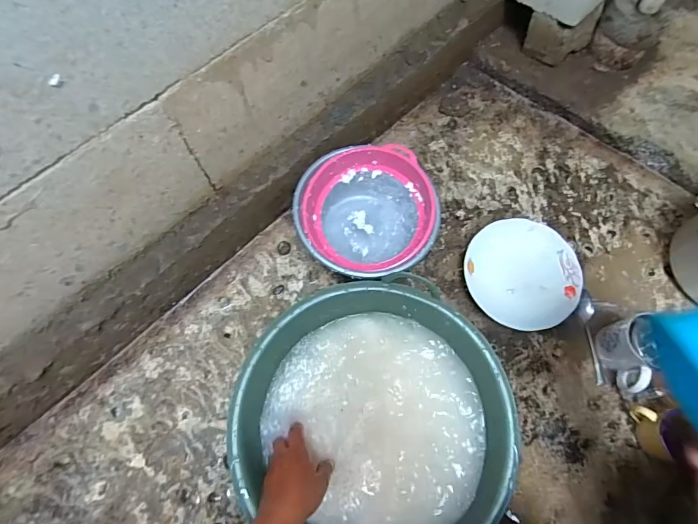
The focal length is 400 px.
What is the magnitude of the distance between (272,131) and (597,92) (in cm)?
67.3

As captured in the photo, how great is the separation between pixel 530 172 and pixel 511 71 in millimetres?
229

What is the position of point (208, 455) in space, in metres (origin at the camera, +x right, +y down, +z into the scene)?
(-0.213, 0.295, 0.625)

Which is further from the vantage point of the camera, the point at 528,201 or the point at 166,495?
the point at 528,201

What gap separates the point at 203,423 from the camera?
25.22 inches

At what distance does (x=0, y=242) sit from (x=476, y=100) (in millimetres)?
822

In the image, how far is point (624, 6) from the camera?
73.7cm

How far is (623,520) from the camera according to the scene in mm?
564

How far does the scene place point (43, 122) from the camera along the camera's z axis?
1.273 ft

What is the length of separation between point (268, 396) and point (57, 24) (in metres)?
0.474

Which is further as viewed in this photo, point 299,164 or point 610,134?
point 610,134

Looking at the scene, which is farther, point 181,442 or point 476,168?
point 476,168

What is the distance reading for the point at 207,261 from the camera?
2.243 feet

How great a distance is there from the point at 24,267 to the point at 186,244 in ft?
0.632

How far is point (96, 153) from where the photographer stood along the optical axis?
44.7 centimetres

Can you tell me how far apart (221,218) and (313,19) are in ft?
1.032

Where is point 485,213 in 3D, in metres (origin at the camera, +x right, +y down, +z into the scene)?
(0.262, -0.093, 0.748)

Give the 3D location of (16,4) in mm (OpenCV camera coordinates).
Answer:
(-257, -200, 315)

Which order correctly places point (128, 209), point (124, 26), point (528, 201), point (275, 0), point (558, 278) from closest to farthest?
point (124, 26) < point (275, 0) < point (128, 209) < point (558, 278) < point (528, 201)

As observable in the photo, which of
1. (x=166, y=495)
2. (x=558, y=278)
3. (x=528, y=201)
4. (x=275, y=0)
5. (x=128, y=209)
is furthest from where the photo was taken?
(x=528, y=201)

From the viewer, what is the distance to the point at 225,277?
717 mm

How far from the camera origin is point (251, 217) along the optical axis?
680mm

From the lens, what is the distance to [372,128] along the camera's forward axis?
77.5cm
